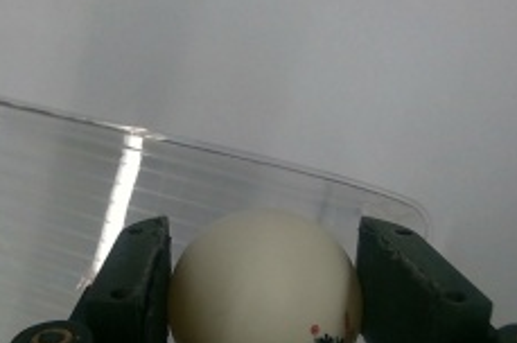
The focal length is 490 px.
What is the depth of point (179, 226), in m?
0.253
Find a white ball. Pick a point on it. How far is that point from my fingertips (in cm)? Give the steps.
Where the fingertips would meet: at (263, 258), depth ≈ 11.4 cm
White ball: at (263, 305), depth ≈ 7.6 cm
Forward = object depth - fingertip depth = 7.6 - 11.4 = -3.8 cm
Right of the fingertips ≈ -0.3 cm
Down from the fingertips ≈ 0.5 cm
Distance = √(forward² + right² + down²) = √((-3.8)² + (-0.3)² + 0.5²) = 3.8 cm
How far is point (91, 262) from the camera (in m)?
0.262
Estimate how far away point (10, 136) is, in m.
0.266
